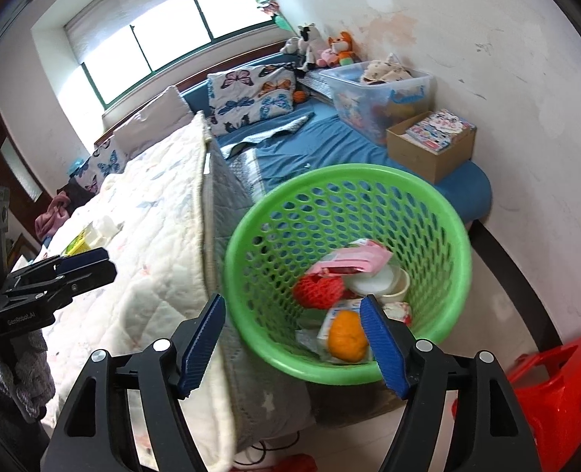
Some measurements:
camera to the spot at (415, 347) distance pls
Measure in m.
~0.069 metres.
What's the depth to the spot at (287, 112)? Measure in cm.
~125.2 centimetres.
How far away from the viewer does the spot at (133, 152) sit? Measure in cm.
~136.9 centimetres.
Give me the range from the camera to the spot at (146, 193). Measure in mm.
~395 millimetres.
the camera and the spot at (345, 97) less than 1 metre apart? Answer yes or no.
Yes.
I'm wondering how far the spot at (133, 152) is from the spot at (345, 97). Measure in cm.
~148.1 centimetres.
